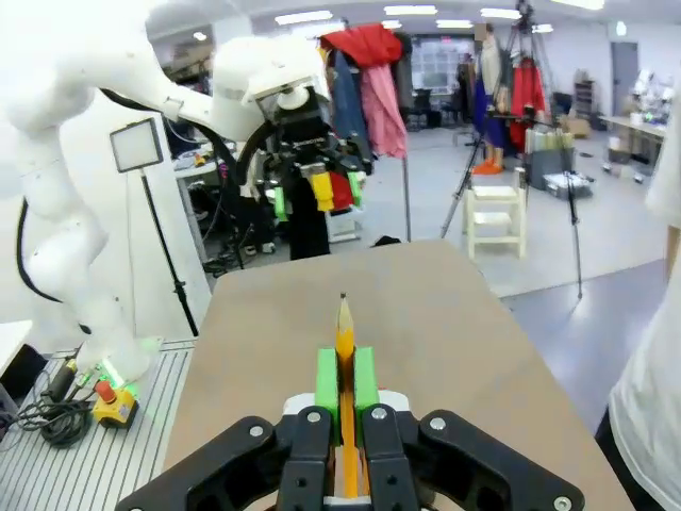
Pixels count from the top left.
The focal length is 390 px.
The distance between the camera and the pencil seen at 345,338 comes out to 14 cm.
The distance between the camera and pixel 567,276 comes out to 235 cm.
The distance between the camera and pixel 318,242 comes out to 201 cm.
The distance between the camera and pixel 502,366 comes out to 57 cm.
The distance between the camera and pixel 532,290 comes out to 229 cm.
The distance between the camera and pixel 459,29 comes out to 526 cm.
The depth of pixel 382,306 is 76 cm.
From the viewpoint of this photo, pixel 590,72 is 552 cm away.
